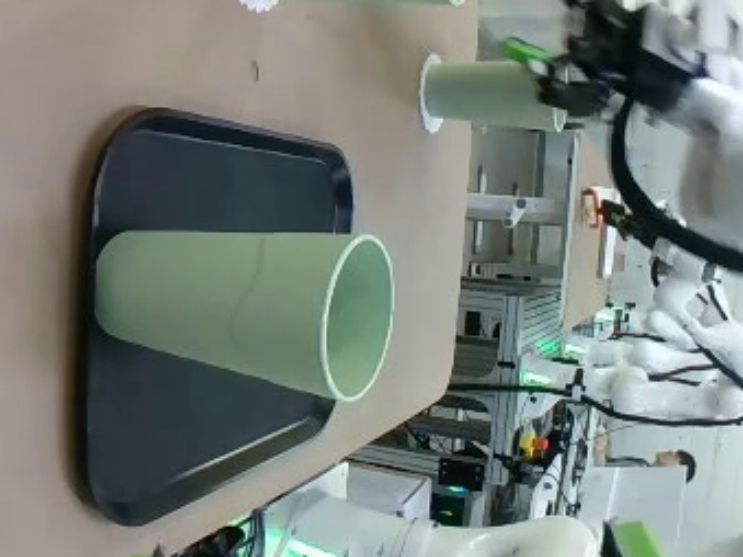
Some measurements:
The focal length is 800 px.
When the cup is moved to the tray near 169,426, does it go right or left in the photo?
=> left
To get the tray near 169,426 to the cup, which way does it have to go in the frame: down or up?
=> up
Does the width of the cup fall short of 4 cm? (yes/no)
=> no
